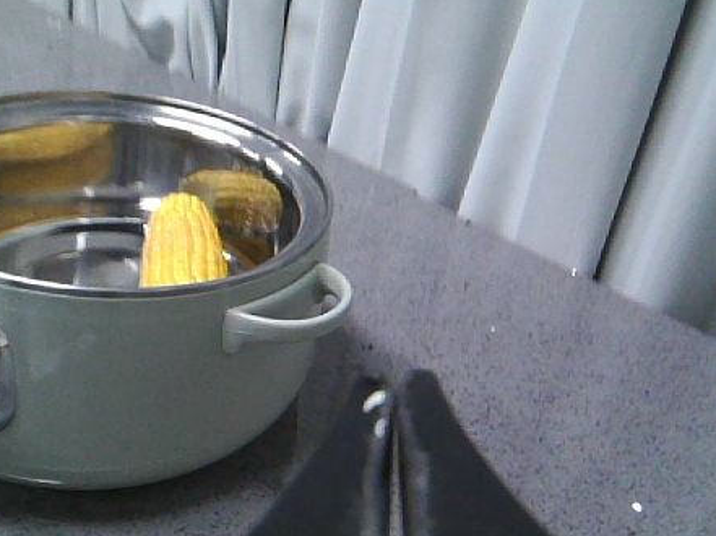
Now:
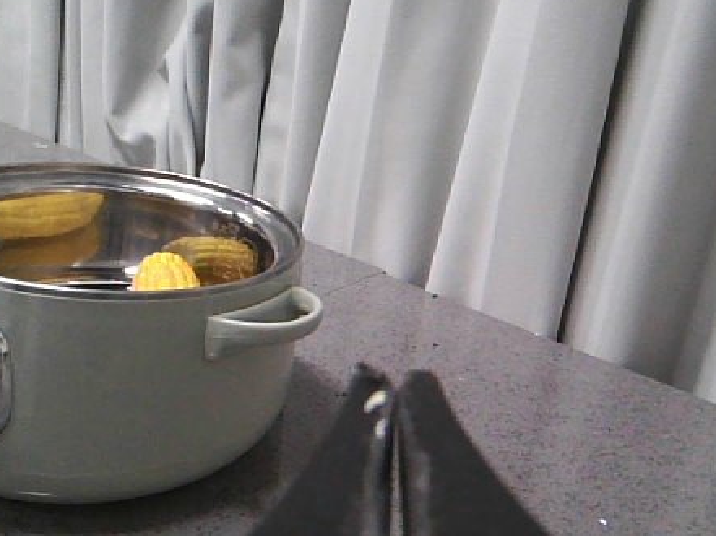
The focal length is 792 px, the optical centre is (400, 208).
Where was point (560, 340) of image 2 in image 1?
[600, 275]
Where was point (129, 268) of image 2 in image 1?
[145, 199]
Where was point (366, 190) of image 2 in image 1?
[399, 101]
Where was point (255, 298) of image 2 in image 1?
[279, 282]
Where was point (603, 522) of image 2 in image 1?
[637, 508]
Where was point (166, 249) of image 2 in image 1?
[184, 186]
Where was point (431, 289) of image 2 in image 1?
[464, 213]
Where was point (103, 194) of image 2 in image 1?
[113, 125]
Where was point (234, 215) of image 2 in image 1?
[260, 160]
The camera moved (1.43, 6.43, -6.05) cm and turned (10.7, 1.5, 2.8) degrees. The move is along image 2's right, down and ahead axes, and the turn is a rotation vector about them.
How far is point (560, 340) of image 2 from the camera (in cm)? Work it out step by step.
Match in image 1: (600, 275)
Lens distortion: small
Without the rotation = (600, 275) rotated by (-10.7, -1.5, -2.8) degrees = (591, 417)
Shift in y = 417 - 340 = 77 px
Pixels from centre = 417 - 208 = 209 px
Depth = (focal length * move down - pixels from centre * move ahead) / shift = (792 * 6.43 - 209 * (-6.05)) / 77 = (5092.56 - (-1264.45)) / 77 = 6357.01 / 77 = 82.6 cm
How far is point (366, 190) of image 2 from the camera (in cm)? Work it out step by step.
Match in image 1: (399, 101)
Lens distortion: small
Without the rotation = (399, 101) rotated by (-10.7, -1.5, -2.8) degrees = (377, 250)
Shift in y = 250 - 190 = 60 px
Pixels from centre = 250 - 208 = 42 px
Depth = (focal length * move down - pixels from centre * move ahead) / shift = (792 * 6.43 - 42 * (-6.05)) / 60 = (5092.56 - (-254.1)) / 60 = 5346.66 / 60 = 89.1 cm
